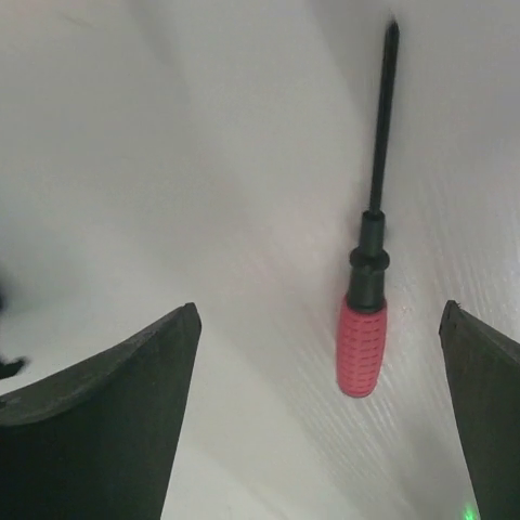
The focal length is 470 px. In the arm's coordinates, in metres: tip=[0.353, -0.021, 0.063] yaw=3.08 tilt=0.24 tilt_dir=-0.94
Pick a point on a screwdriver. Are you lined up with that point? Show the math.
Screwdriver: at (363, 309)
Spot straight below the gripper: (338, 224)
Gap right in the picture ~ 0.013 m
Gap up in the picture ~ -0.034 m
Picture right, in the arm's axes = (cos(yaw), sin(yaw)) = (cos(3.08), sin(3.08)) = (-0.998, 0.062)
Picture up, in the arm's axes = (-sin(yaw), cos(yaw)) = (-0.062, -0.998)
Move = gap right * picture right + gap up * picture up = 0.013 * (-0.998, 0.062) + (-0.034) * (-0.062, -0.998) = (-0.011, 0.035) m
Goal = tip + move = (0.353, -0.021) + (-0.011, 0.035) = (0.342, 0.014) m
Distance to move = sqrt((-0.011)**2 + 0.035**2) = 0.037 m
Lined up (within 0.02 m)? 0.037 >= 0.02, so no
